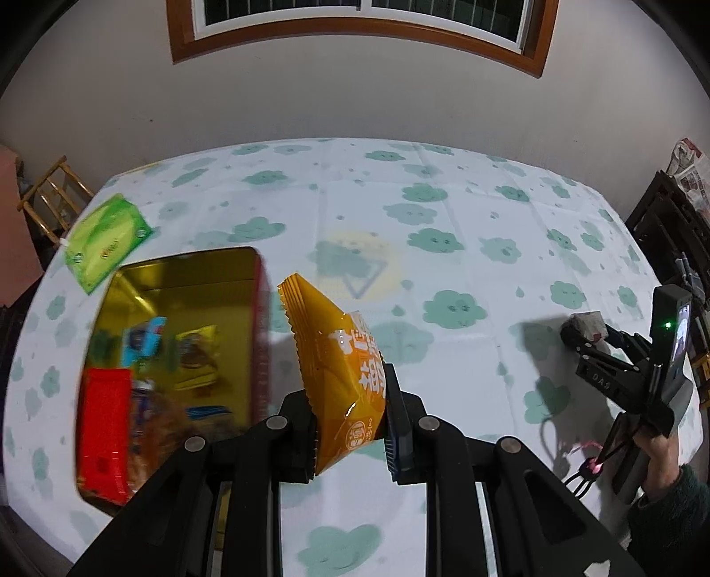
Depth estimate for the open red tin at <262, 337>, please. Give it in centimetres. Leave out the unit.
20.1
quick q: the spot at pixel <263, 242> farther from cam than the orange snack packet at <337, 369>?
yes
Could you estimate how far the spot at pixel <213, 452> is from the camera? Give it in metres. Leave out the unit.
0.065
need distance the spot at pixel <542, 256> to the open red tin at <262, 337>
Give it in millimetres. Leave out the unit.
360
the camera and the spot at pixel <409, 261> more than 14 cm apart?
yes
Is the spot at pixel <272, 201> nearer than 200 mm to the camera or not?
no
